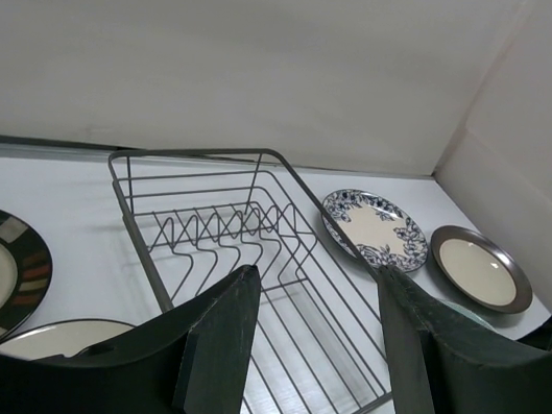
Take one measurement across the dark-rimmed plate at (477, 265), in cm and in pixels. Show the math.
Physical size ≈ 21.9 cm
Edges: (433, 233), (528, 305)
Apparent size = sqrt((528 - 433)^2 + (305 - 233)^2) = 119 px
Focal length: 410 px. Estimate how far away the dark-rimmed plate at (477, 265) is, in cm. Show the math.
Depth = focal length * physical size / apparent size = 410 * 21.9 / 119 = 75.5 cm
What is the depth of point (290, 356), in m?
0.51
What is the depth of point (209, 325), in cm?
9.2
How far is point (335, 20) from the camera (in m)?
0.69
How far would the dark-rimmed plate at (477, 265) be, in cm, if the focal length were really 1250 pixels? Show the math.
Depth = focal length * physical size / apparent size = 1250 * 21.9 / 119 = 230.0 cm
